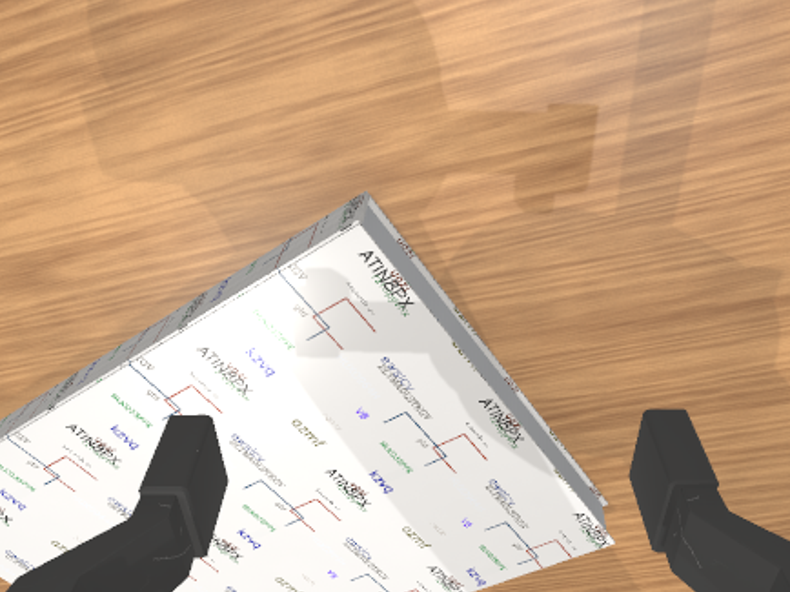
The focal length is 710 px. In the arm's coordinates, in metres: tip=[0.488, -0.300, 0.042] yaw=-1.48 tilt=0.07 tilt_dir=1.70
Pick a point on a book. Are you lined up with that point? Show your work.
Book: pixel (315, 447)
Where the gripper would land: (444, 230)
Error right in the image ≈ -0.044 m
Error up in the image ≈ -0.076 m
Image right, in the arm's axes = (cos(yaw), sin(yaw)) = (cos(-1.48), sin(-1.48)) = (0.091, -0.996)
Image up, in the arm's axes = (-sin(yaw), cos(yaw)) = (0.996, 0.091)
Move = error right * image right + error up * image up = -0.044 * (0.091, -0.996) + (-0.076) * (0.996, 0.091) = (-0.080, 0.037) m
Target = tip + move = (0.488, -0.300) + (-0.080, 0.037) = (0.408, -0.263) m
Length of the move = sqrt((-0.080)^2 + 0.037^2) = 0.088 m
Lined up (within 0.02 m)? 0.088 >= 0.02, so no
